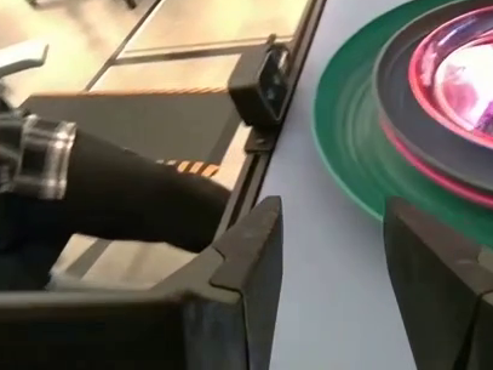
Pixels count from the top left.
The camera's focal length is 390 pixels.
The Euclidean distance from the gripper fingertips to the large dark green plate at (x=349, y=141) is 16.0 centimetres.
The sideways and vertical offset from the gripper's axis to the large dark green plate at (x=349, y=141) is 2.3 centimetres to the right and 3.1 centimetres down.
